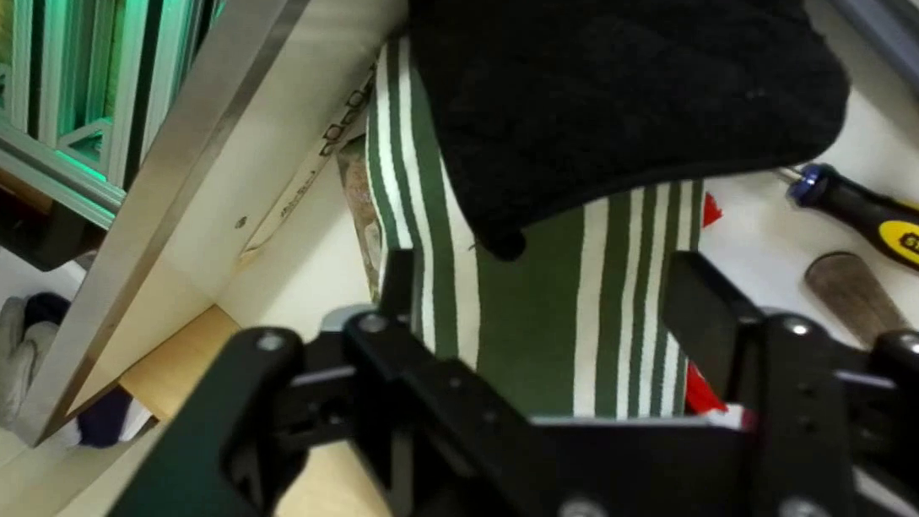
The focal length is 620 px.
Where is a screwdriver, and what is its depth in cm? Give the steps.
Position in the image: (886, 220)
Endpoints: (871, 244), (893, 198)
Span in pixels = √((893 - 871)² + (244 - 198)²) = 51 px
Physical span ≈ 2.3 cm
Distance from the camera = focal length × physical span / span in pixels = 620 × 2.3 / 51 = 28.0 cm
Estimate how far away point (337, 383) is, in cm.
11.4
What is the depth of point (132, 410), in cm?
162.4
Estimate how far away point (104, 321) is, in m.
0.300
